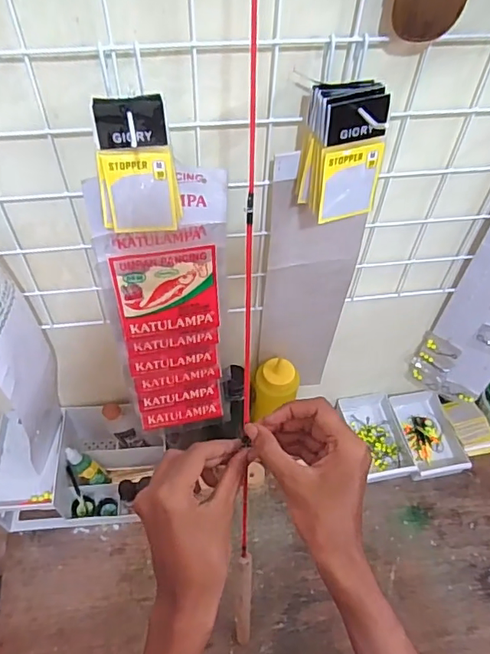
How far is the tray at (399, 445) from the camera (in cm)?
81.8
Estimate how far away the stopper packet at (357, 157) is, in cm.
39.4
